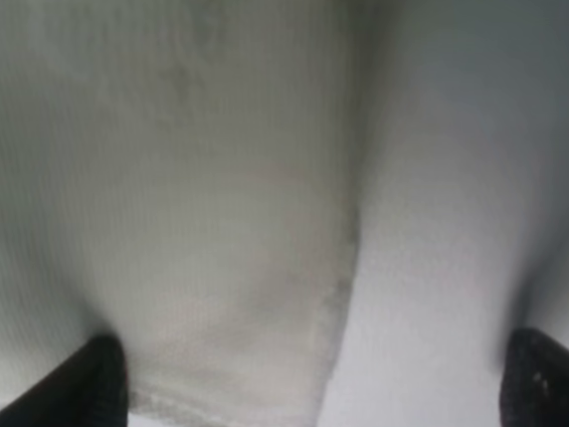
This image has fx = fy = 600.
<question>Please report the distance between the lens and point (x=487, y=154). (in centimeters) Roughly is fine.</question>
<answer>10 centimeters</answer>
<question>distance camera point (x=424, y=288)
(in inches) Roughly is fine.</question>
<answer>4 inches</answer>
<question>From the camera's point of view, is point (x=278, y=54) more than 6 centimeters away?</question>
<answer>yes</answer>
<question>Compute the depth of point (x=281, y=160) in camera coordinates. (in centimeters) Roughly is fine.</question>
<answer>10 centimeters</answer>
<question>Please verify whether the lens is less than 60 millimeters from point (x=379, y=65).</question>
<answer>no</answer>
